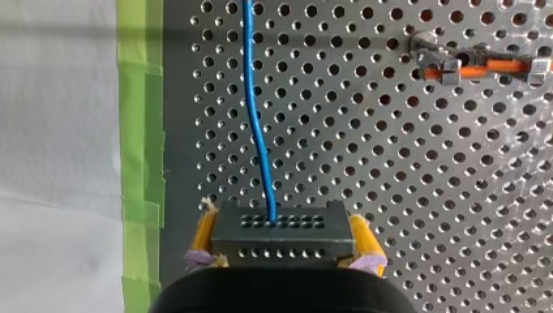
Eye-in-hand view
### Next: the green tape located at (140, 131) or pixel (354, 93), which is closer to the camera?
Pixel (354, 93) is closer to the camera.

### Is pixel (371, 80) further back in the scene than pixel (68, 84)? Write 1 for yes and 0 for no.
0

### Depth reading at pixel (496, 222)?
31.5 cm or so.

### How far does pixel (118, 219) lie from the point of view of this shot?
About 39.0 cm.

